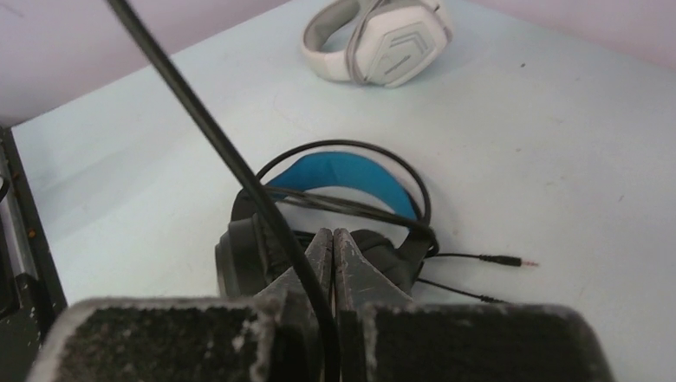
<question>i need the depth for the spot at pixel (644, 71)
I need it in cm.</question>
<answer>47.5</answer>
<question>is the camera less than 20 cm away from the spot at pixel (398, 189)</question>
<answer>No.</answer>
<question>Please identify which of the spot at pixel (316, 83) and the spot at pixel (507, 118) is nearest the camera.</question>
<answer>spot at pixel (507, 118)</answer>
<question>What's the camera depth reading for the spot at pixel (518, 203) in cm?</question>
<answer>36.8</answer>
<question>Is distance camera to the spot at pixel (517, 17) smaller than 90 cm?</question>
<answer>Yes.</answer>
<question>What's the depth of the spot at pixel (114, 93) in this frame in cm?</question>
<answer>56.7</answer>
<question>need distance the spot at pixel (644, 71) to the spot at pixel (398, 189)
I need it in cm.</question>
<answer>39.1</answer>
